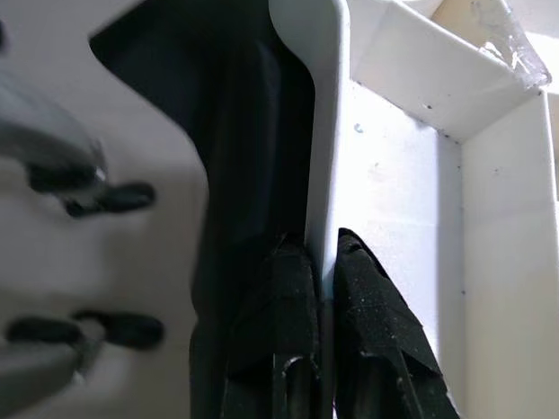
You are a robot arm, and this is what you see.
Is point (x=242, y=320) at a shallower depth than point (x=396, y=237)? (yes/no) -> Yes
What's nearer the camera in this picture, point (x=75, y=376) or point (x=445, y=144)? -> Closer: point (x=445, y=144)
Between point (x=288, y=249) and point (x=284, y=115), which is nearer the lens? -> It's point (x=288, y=249).
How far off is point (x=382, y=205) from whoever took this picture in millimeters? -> Depth: 193 millimeters.
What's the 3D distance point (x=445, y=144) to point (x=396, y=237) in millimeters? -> 82 millimeters or so.
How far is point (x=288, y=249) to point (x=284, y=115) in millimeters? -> Just about 54 millimeters.
